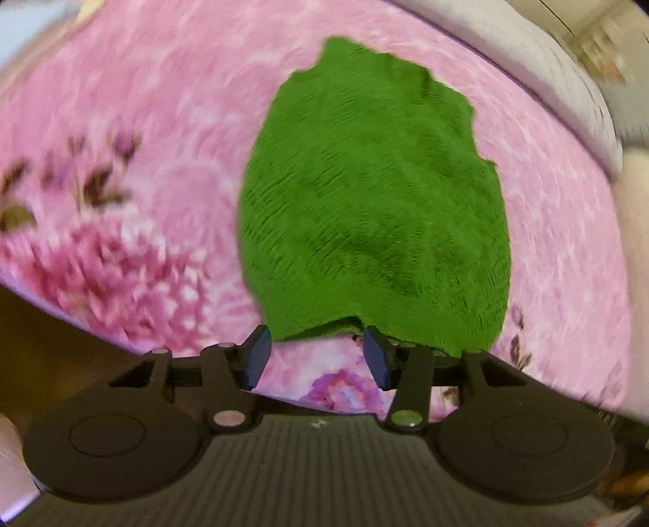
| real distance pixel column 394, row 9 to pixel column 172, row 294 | 83.0 cm |
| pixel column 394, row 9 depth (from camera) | 57.6 cm |
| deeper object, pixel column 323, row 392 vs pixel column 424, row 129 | Pixel column 424, row 129 |
